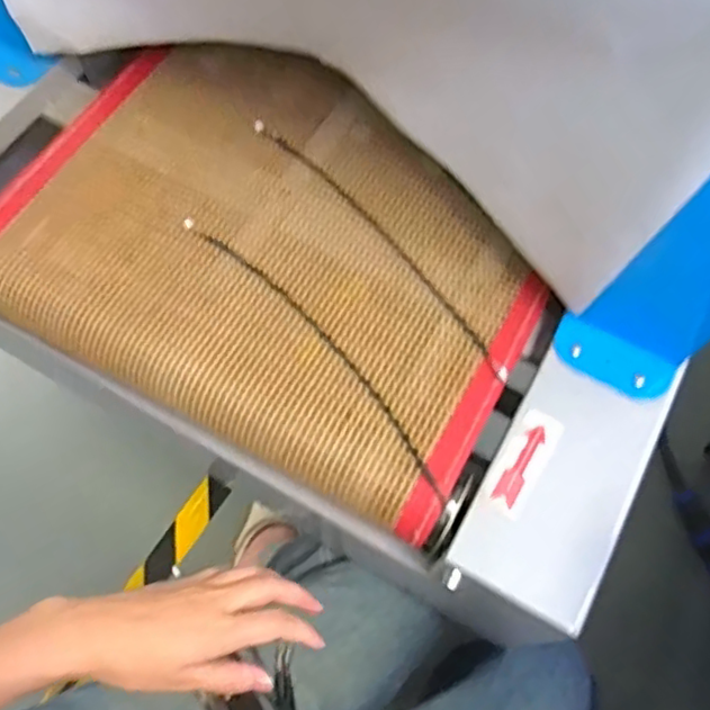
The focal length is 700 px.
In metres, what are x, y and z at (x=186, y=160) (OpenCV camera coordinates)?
(-0.131, -0.151, 0.538)

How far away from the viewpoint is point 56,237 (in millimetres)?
503

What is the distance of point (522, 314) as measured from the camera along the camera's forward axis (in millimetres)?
494

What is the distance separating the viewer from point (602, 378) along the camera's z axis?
46.5cm

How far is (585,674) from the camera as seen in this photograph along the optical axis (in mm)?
530

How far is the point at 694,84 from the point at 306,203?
0.953 feet

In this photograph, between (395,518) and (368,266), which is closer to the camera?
(395,518)

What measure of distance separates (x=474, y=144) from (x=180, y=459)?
0.73m

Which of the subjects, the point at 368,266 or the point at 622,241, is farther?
the point at 368,266

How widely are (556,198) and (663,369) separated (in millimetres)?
139

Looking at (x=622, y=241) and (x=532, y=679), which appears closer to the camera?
(x=622, y=241)

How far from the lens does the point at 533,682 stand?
51.3 centimetres

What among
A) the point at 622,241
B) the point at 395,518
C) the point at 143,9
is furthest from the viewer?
the point at 143,9

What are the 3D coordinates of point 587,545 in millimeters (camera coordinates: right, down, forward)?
(137, 112, 415)

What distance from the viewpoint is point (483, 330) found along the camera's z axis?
487mm

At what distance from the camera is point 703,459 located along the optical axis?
1021mm

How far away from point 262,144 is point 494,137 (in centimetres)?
19.8

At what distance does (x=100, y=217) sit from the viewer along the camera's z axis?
50.7 cm

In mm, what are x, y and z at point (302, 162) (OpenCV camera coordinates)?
(-41, -150, 544)

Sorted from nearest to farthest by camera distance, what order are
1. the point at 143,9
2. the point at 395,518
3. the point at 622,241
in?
1. the point at 622,241
2. the point at 395,518
3. the point at 143,9

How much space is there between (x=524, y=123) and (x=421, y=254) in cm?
13.8

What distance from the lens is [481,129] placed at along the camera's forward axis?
1.427 ft

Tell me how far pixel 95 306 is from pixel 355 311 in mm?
184
